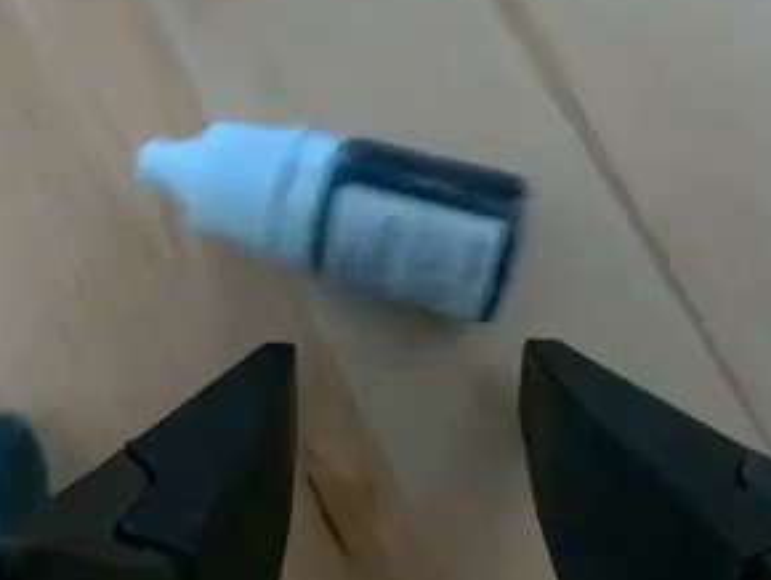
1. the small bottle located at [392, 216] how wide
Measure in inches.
0.6
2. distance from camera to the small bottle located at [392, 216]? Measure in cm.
10.1
